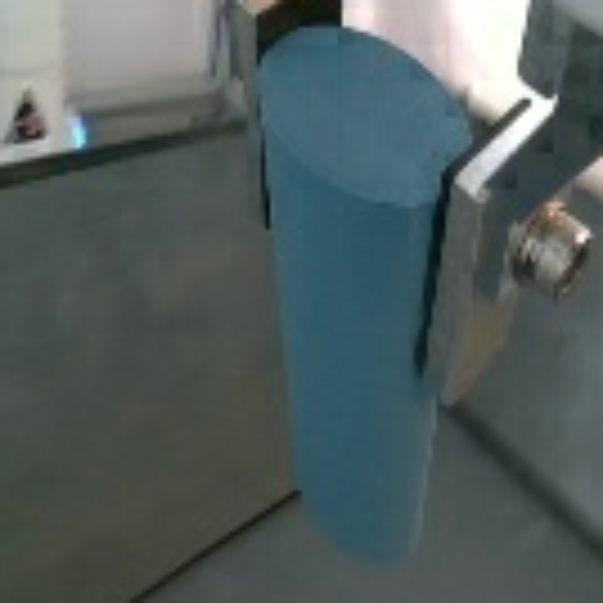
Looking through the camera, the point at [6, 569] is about 15.7 inches away.
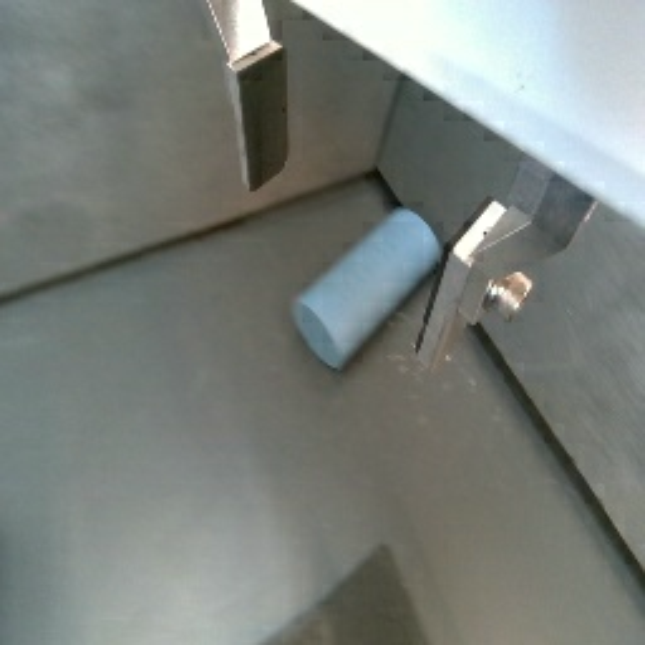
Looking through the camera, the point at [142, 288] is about 10.7 inches away.
